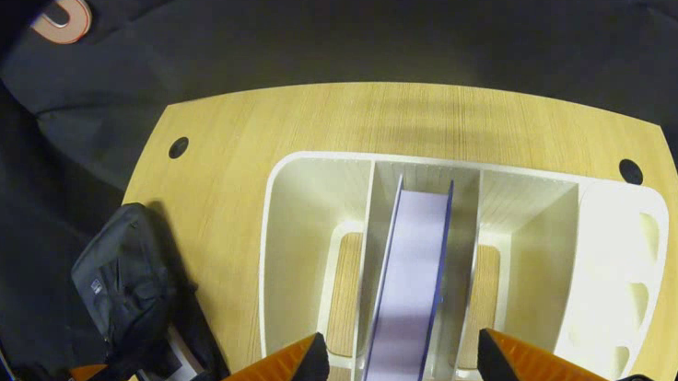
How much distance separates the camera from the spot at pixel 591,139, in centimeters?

34.2 cm

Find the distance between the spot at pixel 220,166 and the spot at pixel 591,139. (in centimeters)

63.5 cm

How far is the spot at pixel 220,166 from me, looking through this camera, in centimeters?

49.9 cm

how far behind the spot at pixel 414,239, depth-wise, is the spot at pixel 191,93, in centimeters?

40.7 cm

